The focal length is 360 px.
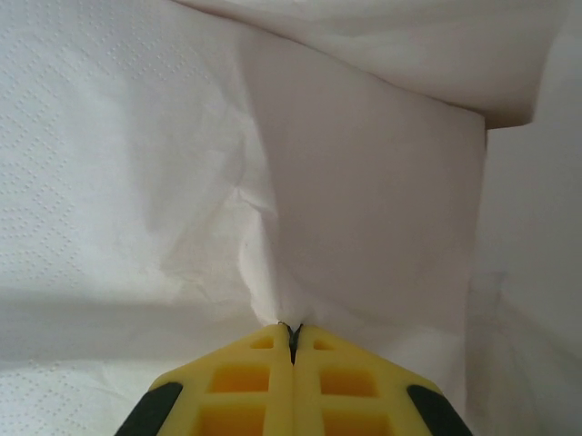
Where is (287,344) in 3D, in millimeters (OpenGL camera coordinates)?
(0, -29, -80)

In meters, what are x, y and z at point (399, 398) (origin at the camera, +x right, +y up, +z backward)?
(0.019, -0.031, -0.060)

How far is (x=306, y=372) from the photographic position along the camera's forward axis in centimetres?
6.8

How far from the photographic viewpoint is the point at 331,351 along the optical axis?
77 millimetres

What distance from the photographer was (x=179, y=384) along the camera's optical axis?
0.06 meters

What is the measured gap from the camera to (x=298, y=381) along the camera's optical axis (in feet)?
0.21

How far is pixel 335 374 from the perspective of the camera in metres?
0.07

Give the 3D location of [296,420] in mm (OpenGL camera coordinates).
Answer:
(1, -31, -55)

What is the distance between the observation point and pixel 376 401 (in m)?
0.06

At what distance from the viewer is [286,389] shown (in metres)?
0.06

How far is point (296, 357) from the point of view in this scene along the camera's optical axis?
2.93 inches

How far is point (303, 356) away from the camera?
74mm
